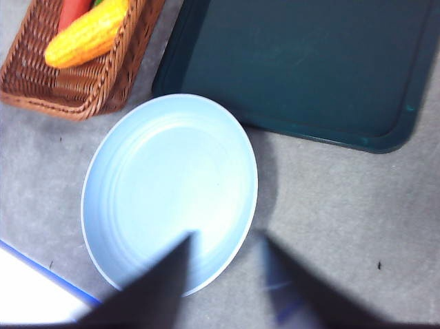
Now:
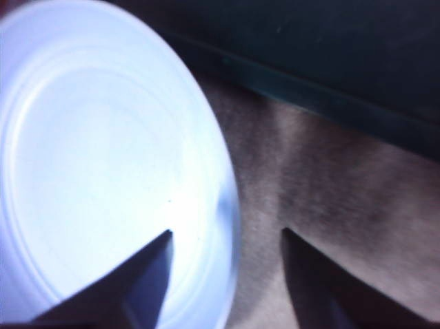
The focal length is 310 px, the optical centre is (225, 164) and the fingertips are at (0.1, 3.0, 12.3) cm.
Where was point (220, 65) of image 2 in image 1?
[245, 118]
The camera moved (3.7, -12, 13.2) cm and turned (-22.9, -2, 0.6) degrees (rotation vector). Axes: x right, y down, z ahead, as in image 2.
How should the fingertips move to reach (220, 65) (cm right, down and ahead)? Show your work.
In image 1: (245, 118)
Lens distortion: small
Corrected for the turn = (245, 118) rotated by (22.9, 2, -0.6) degrees = (259, -26)
Parallax in y = -26 - 65 = -91 px
Pixels from centre = -26 - 164 = -190 px
Depth = (focal length * move down - pixels from centre * move ahead) / parallax = (310 * (-12) - (-190) * 13.2) / (-91) = (-3720 - (-2508)) / (-91) = -1212 / (-91) = 13.3 cm
Right of the camera = (x - centre x) * depth / focal length = (220 - 225) * 13.3 / 310 = -0.2 cm
Down from the camera = (y - centre y) * depth / focal length = (65 - 164) * 13.3 / 310 = -4.2 cm
From the fingertips = (right, down, depth) - fingertips = (-0.2, -4.2, 13.3) - (0.1, 3.0, 12.3) = (-0.3, -7.2, 1.0) cm
Between the fingers? no
